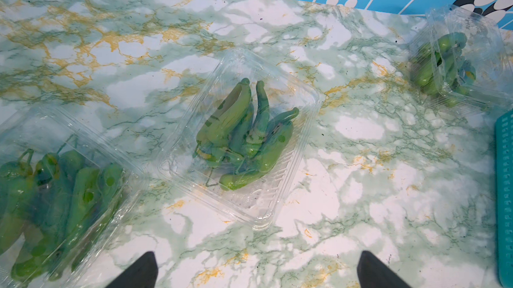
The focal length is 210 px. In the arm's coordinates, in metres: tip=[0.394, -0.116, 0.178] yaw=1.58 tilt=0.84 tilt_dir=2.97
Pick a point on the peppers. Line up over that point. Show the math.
Peppers: at (235, 138)
Spot straight below the gripper: (225, 241)
Gap right in the image ≈ 0.004 m
Gap up in the image ≈ 0.109 m
Image right, in the arm's axes = (cos(yaw), sin(yaw)) = (cos(1.58), sin(1.58)) = (-0.009, 1.000)
Image up, in the arm's axes = (-sin(yaw), cos(yaw)) = (-1.000, -0.009)
Move = gap right * image right + gap up * image up = 0.004 * (-0.009, 1.000) + 0.109 * (-1.000, -0.009) = (-0.109, 0.003) m
Goal = tip + move = (0.394, -0.116) + (-0.109, 0.003) = (0.285, -0.113) m
Length of the move = sqrt((-0.109)^2 + 0.003^2) = 0.109 m
Lined up before the move (within 0.02 m)? 0.109 >= 0.02, so no
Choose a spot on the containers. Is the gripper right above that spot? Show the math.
Containers: at (268, 215)
Spot straight below the gripper: (225, 241)
Gap right in the image ≈ 0.053 m
Gap up in the image ≈ 0.029 m
Image right, in the arm's axes = (cos(yaw), sin(yaw)) = (cos(1.58), sin(1.58)) = (-0.009, 1.000)
Image up, in the arm's axes = (-sin(yaw), cos(yaw)) = (-1.000, -0.009)
Move = gap right * image right + gap up * image up = 0.053 * (-0.009, 1.000) + 0.029 * (-1.000, -0.009) = (-0.029, 0.053) m
Goal = tip + move = (0.394, -0.116) + (-0.029, 0.053) = (0.365, -0.063) m
Length of the move = sqrt((-0.029)^2 + 0.053^2) = 0.060 m
Lined up (within 0.02 m)? 0.060 >= 0.02, so no
